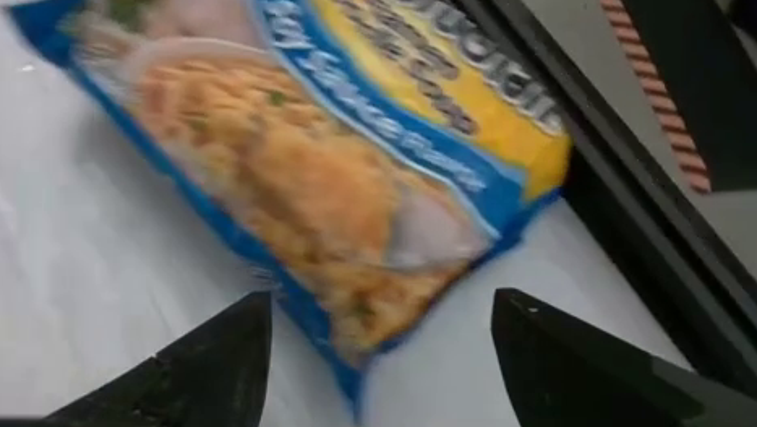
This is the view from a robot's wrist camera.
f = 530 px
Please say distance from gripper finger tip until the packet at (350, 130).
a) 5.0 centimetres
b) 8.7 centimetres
a
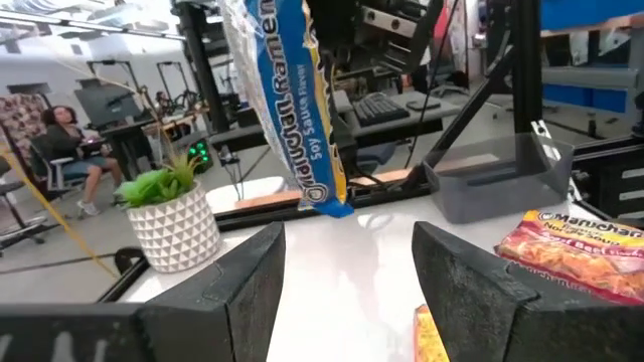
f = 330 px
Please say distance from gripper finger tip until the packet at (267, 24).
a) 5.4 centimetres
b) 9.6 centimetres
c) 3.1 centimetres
b
